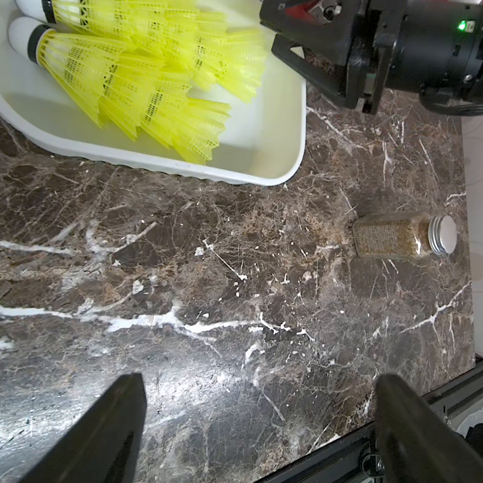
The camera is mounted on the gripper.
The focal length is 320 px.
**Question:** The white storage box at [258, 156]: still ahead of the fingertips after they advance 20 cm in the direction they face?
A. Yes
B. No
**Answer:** A. Yes

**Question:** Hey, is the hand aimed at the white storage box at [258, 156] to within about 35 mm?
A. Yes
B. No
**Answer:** A. Yes

